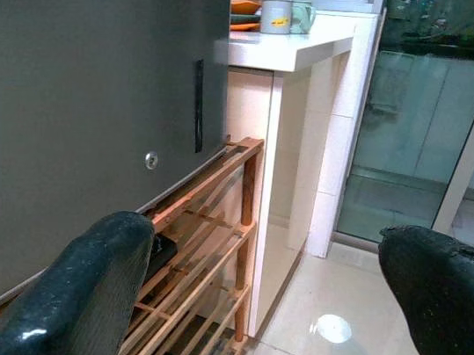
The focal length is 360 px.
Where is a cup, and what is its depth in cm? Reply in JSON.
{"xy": [274, 12], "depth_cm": 90.3}
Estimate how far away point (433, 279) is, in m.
0.077
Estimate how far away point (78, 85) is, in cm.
29.8
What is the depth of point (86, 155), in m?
0.322
